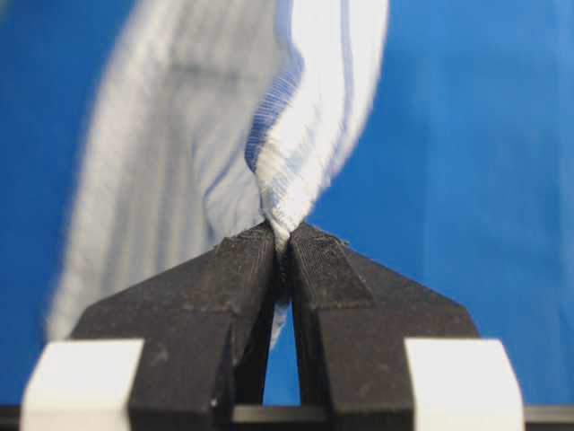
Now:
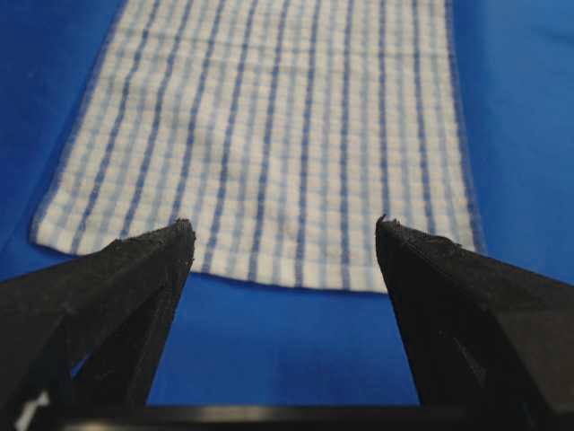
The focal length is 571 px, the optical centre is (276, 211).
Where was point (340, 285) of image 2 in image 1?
out of view
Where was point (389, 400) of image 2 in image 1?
out of view
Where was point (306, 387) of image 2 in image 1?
out of view
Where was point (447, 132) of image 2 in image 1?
out of view
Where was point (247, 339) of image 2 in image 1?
out of view
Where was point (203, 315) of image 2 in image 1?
out of view
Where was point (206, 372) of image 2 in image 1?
out of view
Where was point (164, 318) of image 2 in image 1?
on the gripper
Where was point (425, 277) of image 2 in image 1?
on the gripper
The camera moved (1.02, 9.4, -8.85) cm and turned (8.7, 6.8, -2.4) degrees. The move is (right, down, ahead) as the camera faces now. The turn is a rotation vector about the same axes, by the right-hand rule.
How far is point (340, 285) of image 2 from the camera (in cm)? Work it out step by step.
Match in image 1: out of view, so can't triangulate
Depth ≈ 32.5 cm
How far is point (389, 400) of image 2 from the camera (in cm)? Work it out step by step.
Match in image 1: out of view, so can't triangulate
Depth ≈ 28.9 cm
